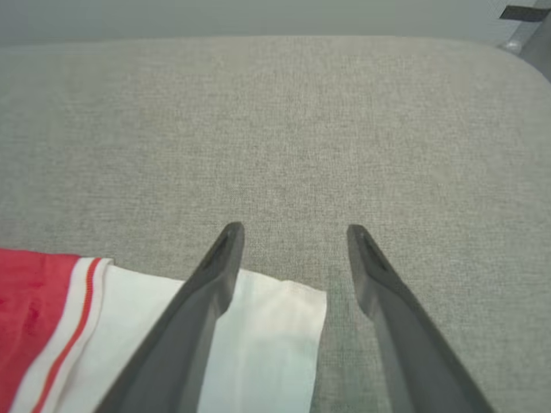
Measured from the camera, the spot at pixel (294, 89) is 20.8 cm away.
From the look of it, the spot at pixel (156, 283) is 14.6 cm from the camera.
The image puts the spot at pixel (154, 227) at a depth of 16.0 cm.
Along the camera's viewing axis, the spot at pixel (7, 369) is 12.8 cm out.
Of the two, the spot at pixel (229, 398) and the spot at pixel (480, 162), the one nearest the camera is the spot at pixel (229, 398).
The spot at pixel (530, 162) sits 18.1 cm from the camera.
